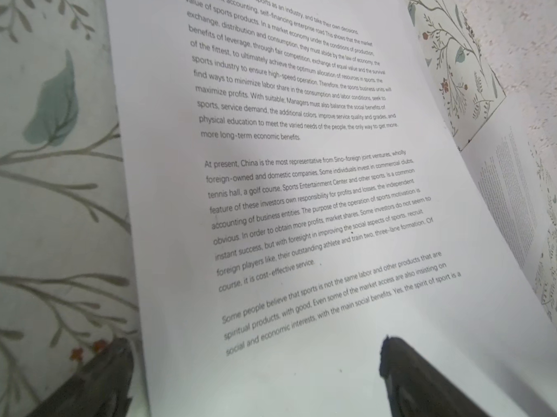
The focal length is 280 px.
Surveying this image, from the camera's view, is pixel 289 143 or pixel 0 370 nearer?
pixel 0 370

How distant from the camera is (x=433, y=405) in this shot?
0.076 metres

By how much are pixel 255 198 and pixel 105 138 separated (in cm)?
6.9

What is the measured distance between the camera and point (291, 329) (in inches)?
5.66

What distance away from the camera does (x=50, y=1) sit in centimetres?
9.1

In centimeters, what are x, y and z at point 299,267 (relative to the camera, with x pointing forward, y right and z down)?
(15.0, 1.0, 2.9)

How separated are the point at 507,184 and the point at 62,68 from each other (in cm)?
45.4

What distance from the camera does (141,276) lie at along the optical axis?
0.104 m

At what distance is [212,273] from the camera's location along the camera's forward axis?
0.400 ft

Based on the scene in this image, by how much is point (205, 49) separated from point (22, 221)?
98 mm

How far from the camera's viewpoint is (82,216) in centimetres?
9.4

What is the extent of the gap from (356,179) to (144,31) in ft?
0.454

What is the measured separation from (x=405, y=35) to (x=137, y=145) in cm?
24.3

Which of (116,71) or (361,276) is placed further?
(361,276)

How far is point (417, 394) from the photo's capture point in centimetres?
8.2

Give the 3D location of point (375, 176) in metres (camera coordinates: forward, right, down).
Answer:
(0.195, 0.066, -0.021)

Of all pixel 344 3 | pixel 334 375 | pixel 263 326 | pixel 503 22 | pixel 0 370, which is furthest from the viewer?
pixel 503 22

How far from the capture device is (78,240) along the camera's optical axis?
93 millimetres

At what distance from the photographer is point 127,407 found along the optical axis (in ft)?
0.323

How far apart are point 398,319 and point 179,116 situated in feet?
0.592

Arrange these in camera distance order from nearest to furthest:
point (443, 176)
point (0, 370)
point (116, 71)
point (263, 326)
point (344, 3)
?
point (0, 370)
point (116, 71)
point (263, 326)
point (344, 3)
point (443, 176)

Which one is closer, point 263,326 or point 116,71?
point 116,71

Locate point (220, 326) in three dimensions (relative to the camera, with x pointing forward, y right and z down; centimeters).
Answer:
(12.2, -2.6, 4.8)
